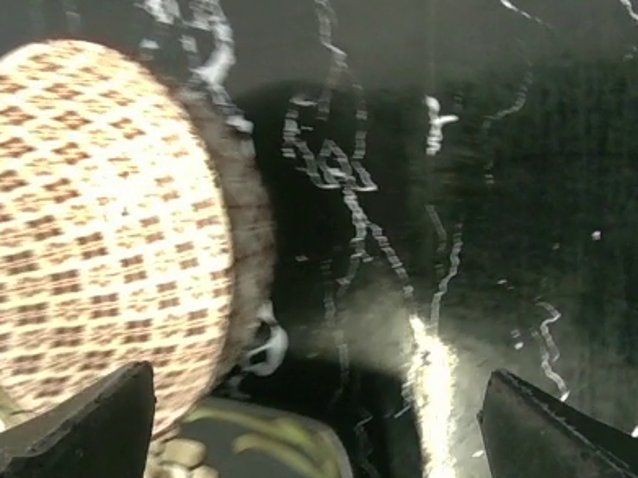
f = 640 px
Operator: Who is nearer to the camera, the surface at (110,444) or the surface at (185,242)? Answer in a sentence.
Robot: The surface at (110,444) is the nearer one.
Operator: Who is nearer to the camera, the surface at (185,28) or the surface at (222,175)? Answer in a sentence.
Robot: The surface at (222,175) is the nearer one.
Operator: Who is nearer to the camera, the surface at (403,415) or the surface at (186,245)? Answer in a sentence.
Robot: The surface at (186,245) is the nearer one.
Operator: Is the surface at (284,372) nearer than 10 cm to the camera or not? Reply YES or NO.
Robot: NO
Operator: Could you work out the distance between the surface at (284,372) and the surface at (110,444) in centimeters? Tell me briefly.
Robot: Close to 11.3 cm.
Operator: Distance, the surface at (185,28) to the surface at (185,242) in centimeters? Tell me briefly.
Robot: Around 10.0 cm.
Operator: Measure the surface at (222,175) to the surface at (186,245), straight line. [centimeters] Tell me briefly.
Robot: Best guess: 2.0 cm.
